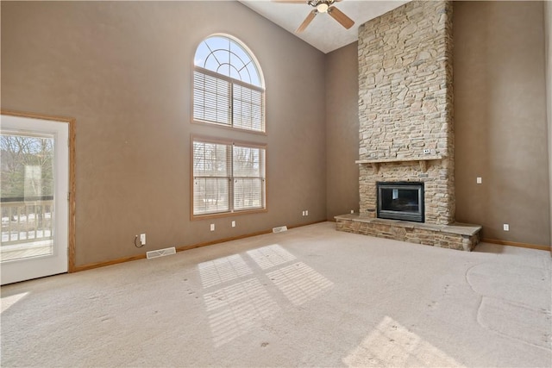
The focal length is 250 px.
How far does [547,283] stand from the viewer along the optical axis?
2855 millimetres

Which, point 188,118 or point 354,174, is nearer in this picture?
point 188,118

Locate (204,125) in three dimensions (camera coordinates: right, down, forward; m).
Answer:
(-1.30, -1.07, 4.59)

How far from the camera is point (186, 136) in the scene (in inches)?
171

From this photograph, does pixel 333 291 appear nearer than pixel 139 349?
No

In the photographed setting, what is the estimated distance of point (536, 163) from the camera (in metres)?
4.33

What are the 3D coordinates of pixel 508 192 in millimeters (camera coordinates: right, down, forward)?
(4239, 157, 4582)

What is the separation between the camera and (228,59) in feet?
16.5

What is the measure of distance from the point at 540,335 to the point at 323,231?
4078 millimetres

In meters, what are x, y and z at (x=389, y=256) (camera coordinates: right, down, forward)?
(1.77, 1.13, 3.93)

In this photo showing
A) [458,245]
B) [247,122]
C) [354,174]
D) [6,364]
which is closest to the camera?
[6,364]

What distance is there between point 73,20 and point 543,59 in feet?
23.6

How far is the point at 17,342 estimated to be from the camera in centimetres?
185

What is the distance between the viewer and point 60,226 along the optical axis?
3.21 metres

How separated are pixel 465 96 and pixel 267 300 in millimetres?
5445

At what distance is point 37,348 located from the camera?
1785 millimetres

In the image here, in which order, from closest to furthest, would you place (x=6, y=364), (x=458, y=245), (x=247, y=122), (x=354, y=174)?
(x=6, y=364) → (x=458, y=245) → (x=247, y=122) → (x=354, y=174)

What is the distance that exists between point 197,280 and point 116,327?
103cm

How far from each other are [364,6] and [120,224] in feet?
20.3

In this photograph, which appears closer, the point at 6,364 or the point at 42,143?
the point at 6,364

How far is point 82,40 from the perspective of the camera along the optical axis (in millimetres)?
3332

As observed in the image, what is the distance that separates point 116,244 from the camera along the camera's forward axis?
3602mm

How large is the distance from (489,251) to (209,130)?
5255 millimetres
